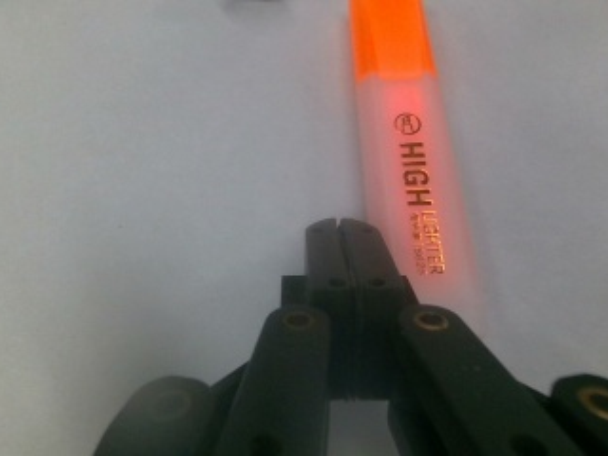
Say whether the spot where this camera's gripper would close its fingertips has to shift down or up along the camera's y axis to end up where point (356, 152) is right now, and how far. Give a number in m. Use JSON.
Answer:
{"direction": "up", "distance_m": 0.029}

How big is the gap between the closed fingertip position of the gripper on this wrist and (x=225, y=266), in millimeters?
31

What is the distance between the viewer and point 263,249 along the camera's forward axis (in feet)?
0.389

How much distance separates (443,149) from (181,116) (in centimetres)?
8.4

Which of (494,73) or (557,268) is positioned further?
(494,73)

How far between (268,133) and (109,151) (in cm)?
5.3

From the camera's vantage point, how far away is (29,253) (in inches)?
4.87

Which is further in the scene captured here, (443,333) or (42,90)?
(42,90)

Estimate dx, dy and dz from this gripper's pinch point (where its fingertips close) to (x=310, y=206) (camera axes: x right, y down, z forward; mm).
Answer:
(-6, -13, 10)

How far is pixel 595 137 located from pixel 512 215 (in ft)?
0.123

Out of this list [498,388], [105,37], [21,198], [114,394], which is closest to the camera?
[498,388]

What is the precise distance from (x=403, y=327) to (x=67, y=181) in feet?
0.383

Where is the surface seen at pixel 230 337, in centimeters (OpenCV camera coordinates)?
(-2.0, 2.9, 11.1)

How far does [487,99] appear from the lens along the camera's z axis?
130 mm

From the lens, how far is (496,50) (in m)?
0.137

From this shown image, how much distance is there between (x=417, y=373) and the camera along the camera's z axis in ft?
0.201

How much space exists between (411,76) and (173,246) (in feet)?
0.278

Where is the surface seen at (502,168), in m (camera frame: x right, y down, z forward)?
(0.058, -0.018, 0.121)

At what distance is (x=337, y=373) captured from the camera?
7.6cm

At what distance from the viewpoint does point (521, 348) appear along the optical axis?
4.09 inches

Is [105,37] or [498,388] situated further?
[105,37]

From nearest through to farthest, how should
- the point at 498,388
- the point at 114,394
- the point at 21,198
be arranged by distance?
1. the point at 498,388
2. the point at 114,394
3. the point at 21,198

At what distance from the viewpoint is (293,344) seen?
6.4 cm

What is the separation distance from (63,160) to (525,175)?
0.145 meters

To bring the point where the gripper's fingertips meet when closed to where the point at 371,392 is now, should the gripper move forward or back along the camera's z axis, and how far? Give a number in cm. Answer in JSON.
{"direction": "back", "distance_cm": 3.6}

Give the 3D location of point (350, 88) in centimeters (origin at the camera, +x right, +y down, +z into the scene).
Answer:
(1.5, -4.6, 13.6)

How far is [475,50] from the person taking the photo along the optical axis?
5.42 inches
